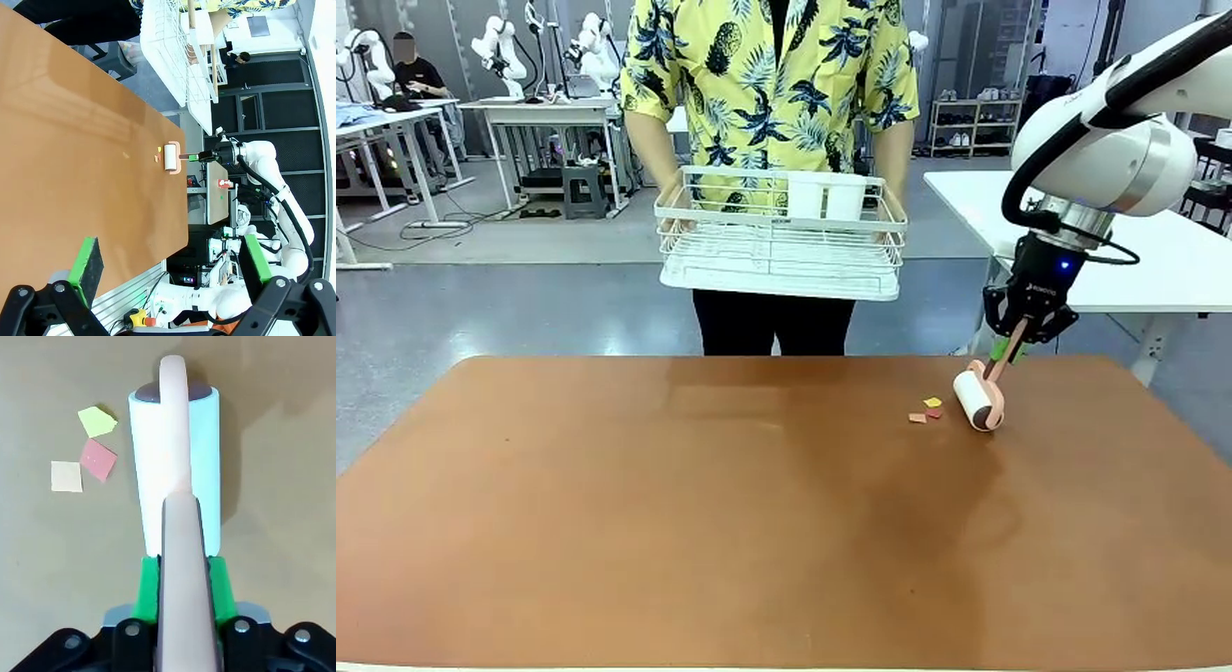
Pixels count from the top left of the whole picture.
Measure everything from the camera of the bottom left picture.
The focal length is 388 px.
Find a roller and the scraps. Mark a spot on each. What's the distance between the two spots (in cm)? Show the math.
Roller: pixel (176, 470), depth ≈ 19.1 cm
Scraps: pixel (90, 451), depth ≈ 26.8 cm
Gap in the image plane ≈ 6.7 cm
Depth gap = 26.8 - 19.1 = 7.7 cm
Straight-line distance = √(gap in the image plane² + depth gap²) = √(6.7² + 7.7²) = 10.2 cm
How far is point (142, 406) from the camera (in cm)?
19.7
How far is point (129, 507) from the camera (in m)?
0.283
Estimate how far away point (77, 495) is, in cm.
28.9
